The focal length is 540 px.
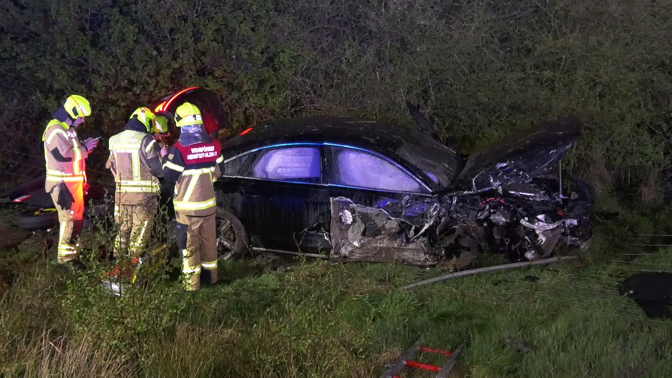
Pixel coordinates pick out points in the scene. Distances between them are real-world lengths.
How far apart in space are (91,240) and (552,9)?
6.54 metres

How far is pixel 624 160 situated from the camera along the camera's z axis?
773cm

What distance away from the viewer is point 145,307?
357 cm

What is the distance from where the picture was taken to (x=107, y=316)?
3.46m

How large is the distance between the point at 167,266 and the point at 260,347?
0.87m

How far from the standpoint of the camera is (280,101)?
313 inches

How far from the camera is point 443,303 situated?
4547 mm

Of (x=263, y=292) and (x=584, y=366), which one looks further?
(x=263, y=292)

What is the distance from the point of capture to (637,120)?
24.3 feet

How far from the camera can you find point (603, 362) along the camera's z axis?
348 centimetres

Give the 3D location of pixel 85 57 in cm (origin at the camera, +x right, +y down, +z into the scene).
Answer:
(-340, -179, 741)

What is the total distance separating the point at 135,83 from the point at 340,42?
3.01 m

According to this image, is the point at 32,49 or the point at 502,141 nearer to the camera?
the point at 502,141

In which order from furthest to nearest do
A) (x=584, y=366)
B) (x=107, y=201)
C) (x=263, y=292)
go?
(x=263, y=292) > (x=107, y=201) > (x=584, y=366)

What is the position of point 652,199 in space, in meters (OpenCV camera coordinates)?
(4.53, 0.15, 7.81)

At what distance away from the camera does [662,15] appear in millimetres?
7180

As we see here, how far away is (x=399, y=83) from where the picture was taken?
7949 millimetres

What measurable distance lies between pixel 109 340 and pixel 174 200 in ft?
5.92

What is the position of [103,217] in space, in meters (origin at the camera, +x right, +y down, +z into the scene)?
(-2.69, 0.33, 6.31)

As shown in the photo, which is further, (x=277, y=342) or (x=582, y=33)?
(x=582, y=33)

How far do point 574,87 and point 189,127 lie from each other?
5146 millimetres

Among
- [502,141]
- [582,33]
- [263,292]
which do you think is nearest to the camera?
[263,292]

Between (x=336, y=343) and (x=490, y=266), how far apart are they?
2.33 meters
